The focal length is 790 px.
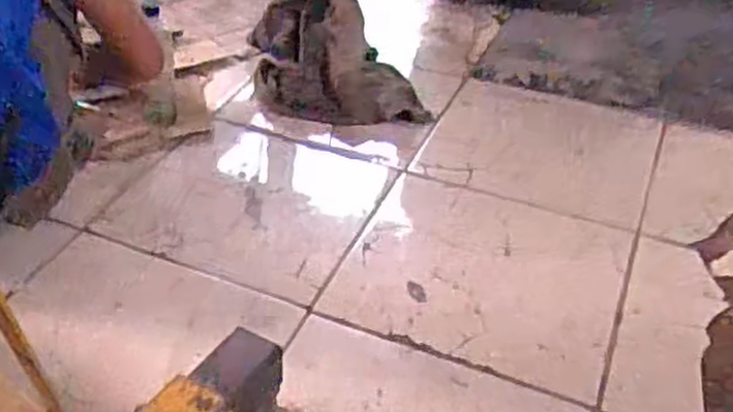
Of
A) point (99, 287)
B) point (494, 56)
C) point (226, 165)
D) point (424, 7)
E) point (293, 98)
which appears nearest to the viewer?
point (99, 287)

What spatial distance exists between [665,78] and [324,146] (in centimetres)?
72.5

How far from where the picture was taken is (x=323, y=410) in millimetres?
970

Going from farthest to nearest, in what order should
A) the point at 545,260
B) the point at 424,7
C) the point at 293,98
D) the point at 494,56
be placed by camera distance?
the point at 424,7 → the point at 494,56 → the point at 293,98 → the point at 545,260

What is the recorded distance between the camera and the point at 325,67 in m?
1.58

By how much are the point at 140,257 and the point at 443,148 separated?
0.60 m

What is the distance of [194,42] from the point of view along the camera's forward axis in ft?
5.65

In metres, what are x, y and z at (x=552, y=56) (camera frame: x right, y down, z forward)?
(0.396, -0.321, 1.784)

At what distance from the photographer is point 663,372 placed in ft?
3.48

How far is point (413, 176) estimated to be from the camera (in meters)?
1.42

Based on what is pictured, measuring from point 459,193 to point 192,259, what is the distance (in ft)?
1.55

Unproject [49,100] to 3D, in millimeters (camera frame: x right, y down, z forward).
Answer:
(-462, -154, 1127)

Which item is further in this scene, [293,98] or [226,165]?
[293,98]

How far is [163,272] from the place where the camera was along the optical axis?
44.94 inches

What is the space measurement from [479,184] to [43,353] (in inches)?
30.03

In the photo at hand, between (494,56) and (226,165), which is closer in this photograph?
(226,165)

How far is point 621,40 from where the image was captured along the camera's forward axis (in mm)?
1793

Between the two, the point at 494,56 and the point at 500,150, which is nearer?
the point at 500,150

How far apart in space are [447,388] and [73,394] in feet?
1.55

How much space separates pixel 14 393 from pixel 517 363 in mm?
636

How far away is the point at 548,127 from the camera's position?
1.54 meters

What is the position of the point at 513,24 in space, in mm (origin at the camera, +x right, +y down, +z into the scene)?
(327, -409, 1863)

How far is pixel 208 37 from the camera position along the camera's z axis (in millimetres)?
1741
